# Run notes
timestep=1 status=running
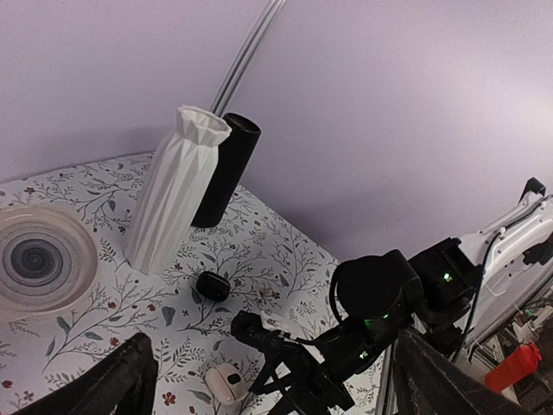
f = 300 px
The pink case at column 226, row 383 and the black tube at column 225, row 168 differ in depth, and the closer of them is the pink case.
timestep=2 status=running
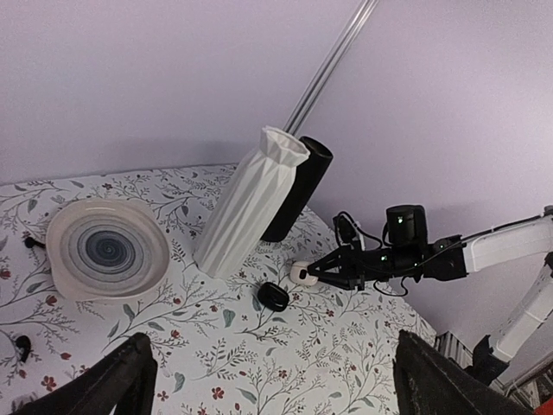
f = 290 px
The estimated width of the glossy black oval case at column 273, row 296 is 3.8cm.
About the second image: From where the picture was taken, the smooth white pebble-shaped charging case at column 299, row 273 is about 53.6cm away.
